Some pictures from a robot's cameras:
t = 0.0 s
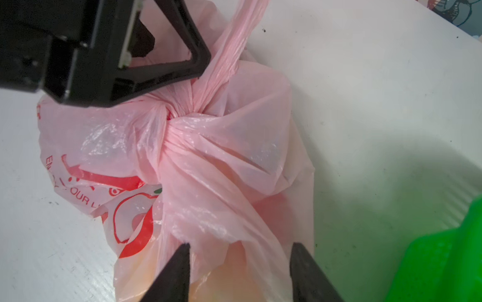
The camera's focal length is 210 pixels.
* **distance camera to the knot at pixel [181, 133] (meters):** 0.129
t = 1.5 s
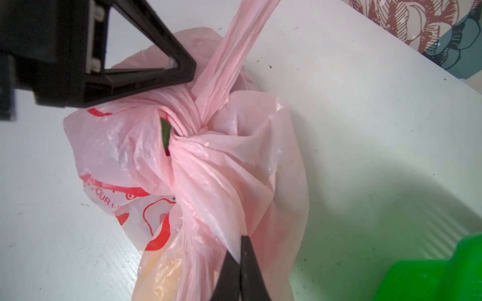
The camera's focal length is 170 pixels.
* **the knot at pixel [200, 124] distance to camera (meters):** 0.123
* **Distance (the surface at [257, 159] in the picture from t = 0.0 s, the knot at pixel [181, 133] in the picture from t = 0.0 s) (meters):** 0.051
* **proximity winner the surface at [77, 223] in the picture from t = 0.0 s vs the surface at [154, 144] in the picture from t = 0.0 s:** surface at [154, 144] in the picture from t = 0.0 s
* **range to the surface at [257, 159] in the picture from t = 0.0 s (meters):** 0.141
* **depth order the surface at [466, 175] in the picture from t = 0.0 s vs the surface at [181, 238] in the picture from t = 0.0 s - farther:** surface at [466, 175] in the picture from t = 0.0 s
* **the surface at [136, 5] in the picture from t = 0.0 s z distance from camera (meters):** 0.079
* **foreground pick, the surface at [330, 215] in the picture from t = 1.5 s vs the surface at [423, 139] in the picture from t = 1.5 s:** surface at [330, 215] in the picture from t = 1.5 s
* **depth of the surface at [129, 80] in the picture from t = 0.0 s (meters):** 0.093
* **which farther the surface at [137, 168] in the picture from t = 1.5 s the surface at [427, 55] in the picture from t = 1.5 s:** surface at [427, 55] in the picture from t = 1.5 s
